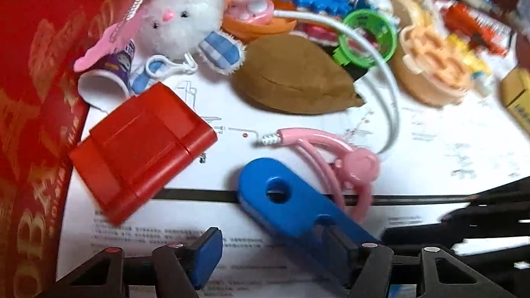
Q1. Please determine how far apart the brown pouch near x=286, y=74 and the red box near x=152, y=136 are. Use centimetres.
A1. 11.8

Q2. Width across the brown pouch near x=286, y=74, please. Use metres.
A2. 0.105

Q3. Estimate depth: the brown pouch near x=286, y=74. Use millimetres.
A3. 228

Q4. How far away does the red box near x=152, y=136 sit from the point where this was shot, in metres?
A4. 0.197

